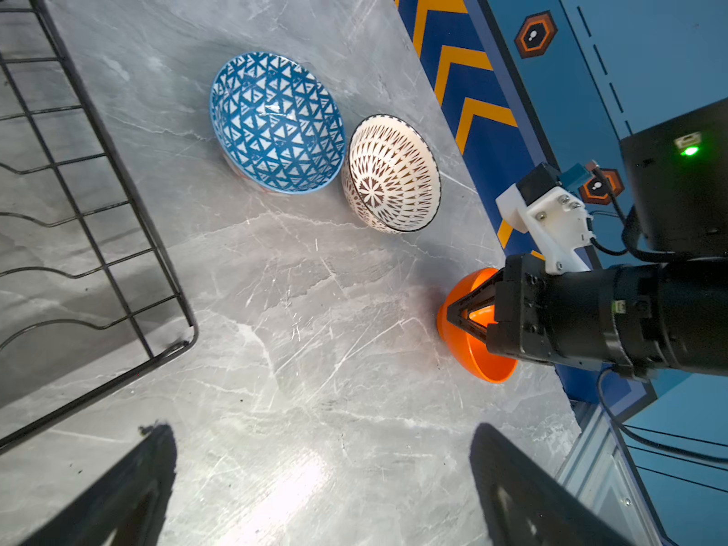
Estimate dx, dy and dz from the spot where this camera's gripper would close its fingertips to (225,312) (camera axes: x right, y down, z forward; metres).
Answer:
(-0.106, -0.018, 0.155)

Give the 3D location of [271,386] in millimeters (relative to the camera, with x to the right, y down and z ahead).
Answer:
(-83, 92, 261)

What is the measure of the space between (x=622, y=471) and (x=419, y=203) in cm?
54.7

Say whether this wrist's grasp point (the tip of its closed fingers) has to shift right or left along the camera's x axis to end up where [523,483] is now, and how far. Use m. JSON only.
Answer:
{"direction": "right", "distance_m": 0.051}

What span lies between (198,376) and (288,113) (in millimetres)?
238

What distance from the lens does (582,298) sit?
215 millimetres

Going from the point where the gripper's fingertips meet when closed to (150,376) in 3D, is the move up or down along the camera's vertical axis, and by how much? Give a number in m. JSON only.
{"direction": "down", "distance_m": 0.023}

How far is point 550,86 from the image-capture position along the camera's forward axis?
42.4 cm

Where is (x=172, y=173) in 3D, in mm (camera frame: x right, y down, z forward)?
(-164, -79, 241)

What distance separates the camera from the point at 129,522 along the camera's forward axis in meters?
0.07

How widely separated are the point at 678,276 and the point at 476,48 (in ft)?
1.34

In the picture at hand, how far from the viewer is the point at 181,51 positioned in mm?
260

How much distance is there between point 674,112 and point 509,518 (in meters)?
0.46

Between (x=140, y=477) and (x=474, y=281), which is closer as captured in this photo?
(x=140, y=477)

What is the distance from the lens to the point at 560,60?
408 mm

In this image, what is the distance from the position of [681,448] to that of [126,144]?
0.77m

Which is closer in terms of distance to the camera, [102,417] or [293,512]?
[102,417]

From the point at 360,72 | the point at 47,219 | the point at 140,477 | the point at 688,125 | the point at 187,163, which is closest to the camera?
the point at 140,477

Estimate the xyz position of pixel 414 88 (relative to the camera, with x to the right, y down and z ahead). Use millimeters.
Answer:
(66, -238, 430)

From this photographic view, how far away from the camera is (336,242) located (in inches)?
12.67

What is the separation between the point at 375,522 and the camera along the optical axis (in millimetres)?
298

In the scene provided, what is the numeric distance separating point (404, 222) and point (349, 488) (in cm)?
24.8

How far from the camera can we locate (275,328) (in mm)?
271

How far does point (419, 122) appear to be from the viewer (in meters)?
0.42

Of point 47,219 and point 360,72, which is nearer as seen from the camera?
point 47,219

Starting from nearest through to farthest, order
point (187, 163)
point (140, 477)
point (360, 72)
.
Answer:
point (140, 477)
point (187, 163)
point (360, 72)

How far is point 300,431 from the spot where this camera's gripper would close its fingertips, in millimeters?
199
